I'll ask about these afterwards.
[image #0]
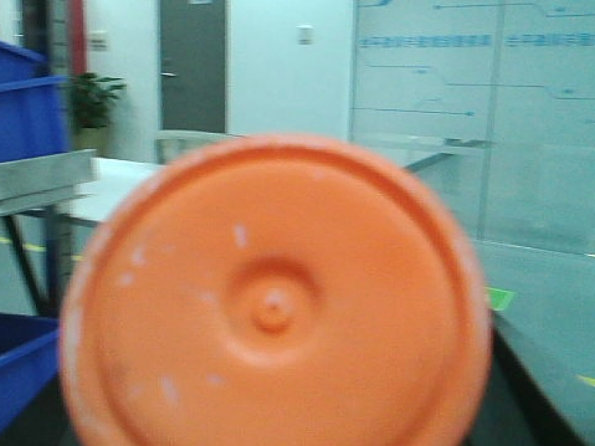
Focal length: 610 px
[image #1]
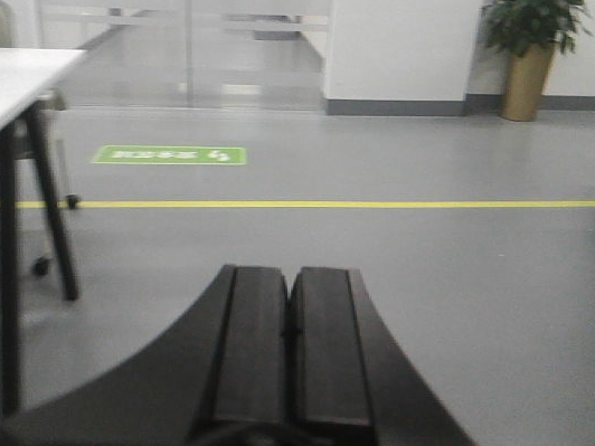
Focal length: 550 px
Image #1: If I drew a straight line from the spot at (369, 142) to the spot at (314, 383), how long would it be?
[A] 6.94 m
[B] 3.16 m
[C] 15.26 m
[B] 3.16 m
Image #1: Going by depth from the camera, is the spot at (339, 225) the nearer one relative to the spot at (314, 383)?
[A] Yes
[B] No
[B] No
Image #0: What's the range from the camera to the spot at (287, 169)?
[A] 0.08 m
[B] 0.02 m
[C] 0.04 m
[A] 0.08 m
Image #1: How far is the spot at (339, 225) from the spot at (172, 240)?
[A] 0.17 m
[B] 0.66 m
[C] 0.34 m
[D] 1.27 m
[B] 0.66 m
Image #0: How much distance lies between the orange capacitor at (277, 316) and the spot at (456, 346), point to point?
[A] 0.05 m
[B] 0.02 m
[B] 0.02 m
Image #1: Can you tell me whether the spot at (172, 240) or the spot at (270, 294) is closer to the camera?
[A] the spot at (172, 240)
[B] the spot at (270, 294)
[B] the spot at (270, 294)
